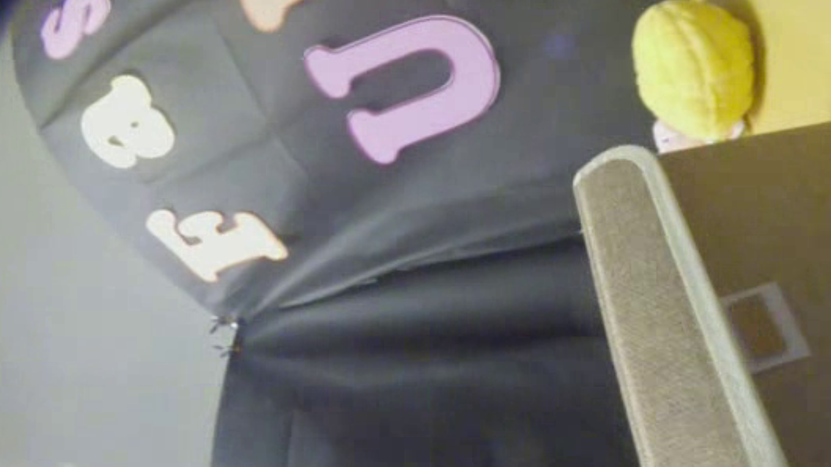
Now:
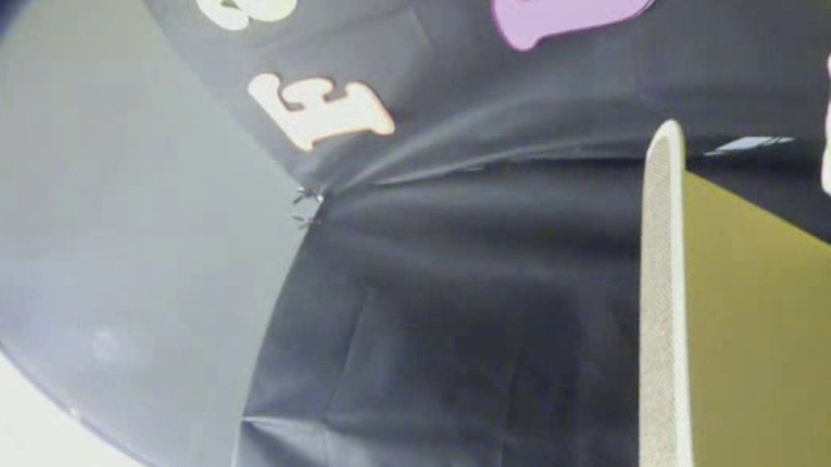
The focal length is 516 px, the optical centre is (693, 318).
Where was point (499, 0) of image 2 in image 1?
[354, 118]
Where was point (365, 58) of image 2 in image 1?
[246, 188]
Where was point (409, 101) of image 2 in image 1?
[294, 225]
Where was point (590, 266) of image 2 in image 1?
[489, 358]
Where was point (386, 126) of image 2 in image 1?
[279, 251]
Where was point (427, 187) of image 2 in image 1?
[328, 306]
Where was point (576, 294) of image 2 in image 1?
[480, 387]
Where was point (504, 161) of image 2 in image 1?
[392, 268]
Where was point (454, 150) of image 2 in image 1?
[345, 266]
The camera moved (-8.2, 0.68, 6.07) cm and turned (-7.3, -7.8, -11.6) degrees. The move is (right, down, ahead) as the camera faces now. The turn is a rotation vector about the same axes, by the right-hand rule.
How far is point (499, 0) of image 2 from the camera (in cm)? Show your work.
In image 1: (354, 118)
Lens distortion: too large to triangulate
Depth ≈ 68.6 cm
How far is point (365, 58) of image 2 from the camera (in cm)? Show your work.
In image 1: (246, 188)
Lens distortion: too large to triangulate
Depth ≈ 75.4 cm
